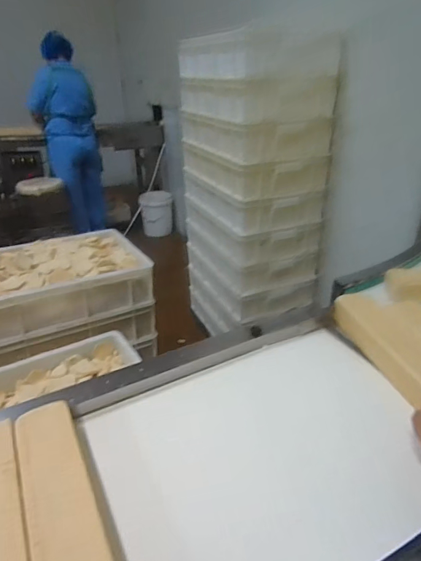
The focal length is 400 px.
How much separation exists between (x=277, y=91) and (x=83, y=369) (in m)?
1.135

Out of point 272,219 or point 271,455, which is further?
point 272,219

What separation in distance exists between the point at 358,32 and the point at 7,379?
5.067ft

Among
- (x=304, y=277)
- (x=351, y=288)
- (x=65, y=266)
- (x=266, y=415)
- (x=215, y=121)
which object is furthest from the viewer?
(x=304, y=277)

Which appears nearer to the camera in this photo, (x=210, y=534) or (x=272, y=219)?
(x=210, y=534)

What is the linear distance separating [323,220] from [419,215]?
0.502 m

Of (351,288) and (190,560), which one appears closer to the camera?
(190,560)

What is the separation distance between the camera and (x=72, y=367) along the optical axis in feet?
3.799

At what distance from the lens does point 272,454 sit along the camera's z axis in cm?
66.8

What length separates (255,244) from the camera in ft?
5.387

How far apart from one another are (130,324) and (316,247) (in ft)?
3.015

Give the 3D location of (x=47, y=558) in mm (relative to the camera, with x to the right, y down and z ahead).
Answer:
(-173, 296, 425)

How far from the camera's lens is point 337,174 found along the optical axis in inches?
63.79

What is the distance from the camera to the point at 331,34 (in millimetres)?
1368

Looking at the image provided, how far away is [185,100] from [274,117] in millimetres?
566

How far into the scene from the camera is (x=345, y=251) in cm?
165.2

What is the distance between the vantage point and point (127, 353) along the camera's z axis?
1188 mm

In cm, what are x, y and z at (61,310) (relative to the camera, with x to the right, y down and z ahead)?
(-44.5, 8.9, 119.6)

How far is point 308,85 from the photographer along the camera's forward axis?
1.448m

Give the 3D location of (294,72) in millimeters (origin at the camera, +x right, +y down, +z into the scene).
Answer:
(294, -731, 1404)

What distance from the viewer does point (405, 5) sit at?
1190 millimetres

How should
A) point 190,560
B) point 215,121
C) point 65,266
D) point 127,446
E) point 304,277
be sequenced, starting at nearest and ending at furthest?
point 190,560 → point 127,446 → point 65,266 → point 215,121 → point 304,277

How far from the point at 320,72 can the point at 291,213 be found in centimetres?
52.7
